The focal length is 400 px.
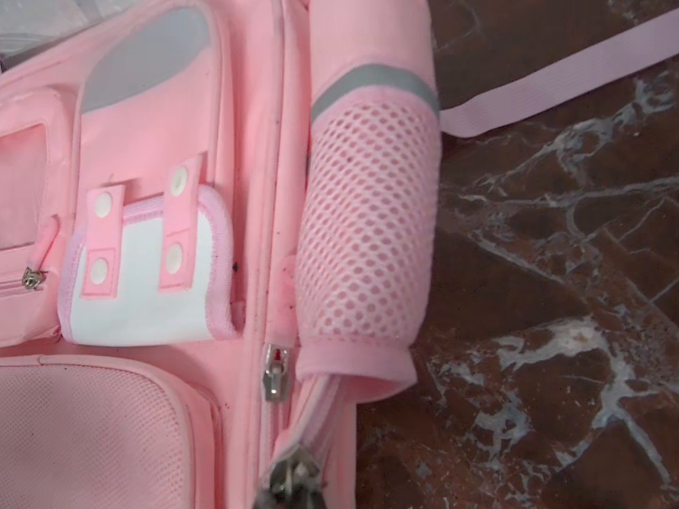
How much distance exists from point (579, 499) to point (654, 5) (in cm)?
27.0

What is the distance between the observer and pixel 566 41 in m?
0.282

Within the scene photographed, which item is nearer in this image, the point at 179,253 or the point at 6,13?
the point at 179,253

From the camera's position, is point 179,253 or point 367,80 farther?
point 179,253

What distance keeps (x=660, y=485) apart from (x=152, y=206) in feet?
0.860

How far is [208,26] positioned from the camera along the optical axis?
0.173 meters

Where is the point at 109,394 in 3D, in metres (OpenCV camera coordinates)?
(-0.100, 0.057, 0.159)

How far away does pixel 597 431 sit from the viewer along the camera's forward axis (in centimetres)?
21.2

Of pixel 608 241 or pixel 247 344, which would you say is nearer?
pixel 247 344

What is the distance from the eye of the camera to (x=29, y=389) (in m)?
0.180

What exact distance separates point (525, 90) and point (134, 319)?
0.263 metres

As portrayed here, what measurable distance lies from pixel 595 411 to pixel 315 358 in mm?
182

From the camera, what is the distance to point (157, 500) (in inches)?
5.61

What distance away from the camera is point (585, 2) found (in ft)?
0.946

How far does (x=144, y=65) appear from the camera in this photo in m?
0.190

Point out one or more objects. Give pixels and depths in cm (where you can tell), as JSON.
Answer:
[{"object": "backpack", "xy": [38, 443], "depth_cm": 17.2}, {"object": "mesh side pocket", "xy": [363, 217]}]

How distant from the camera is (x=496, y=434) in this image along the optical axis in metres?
0.218

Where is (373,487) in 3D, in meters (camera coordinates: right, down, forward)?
(0.018, 0.120, 0.218)
